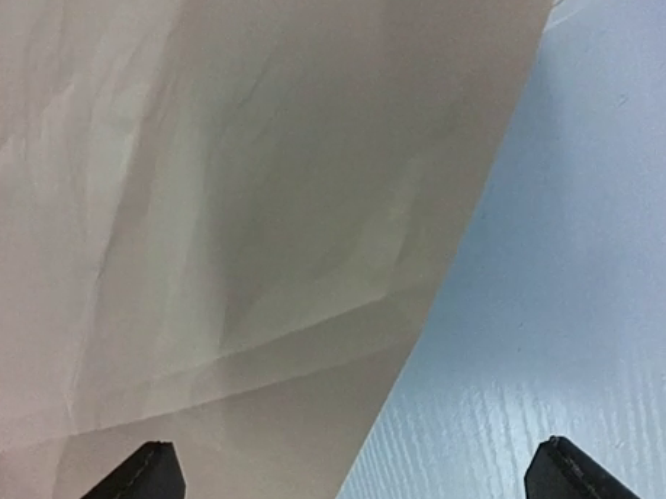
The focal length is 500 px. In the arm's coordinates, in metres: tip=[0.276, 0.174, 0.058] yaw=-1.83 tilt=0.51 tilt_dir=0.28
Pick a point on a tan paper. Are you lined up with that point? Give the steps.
Tan paper: pixel (208, 102)
Spot straight below the gripper: (414, 373)
Offset right in the image ≈ -0.071 m
Offset up in the image ≈ 0.090 m
Image right, in the arm's axes = (cos(yaw), sin(yaw)) = (cos(-1.83), sin(-1.83)) = (-0.256, -0.967)
Image up, in the arm's axes = (-sin(yaw), cos(yaw)) = (0.967, -0.256)
Move = offset right · image right + offset up · image up = -0.071 · (-0.256, -0.967) + 0.090 · (0.967, -0.256) = (0.105, 0.046) m
Target = tip + move = (0.276, 0.174) + (0.105, 0.046) = (0.381, 0.220) m
Length of the move = √(0.105² + 0.046²) = 0.115 m
Lined up (within 0.02 m)? 0.115 ≥ 0.02, so no
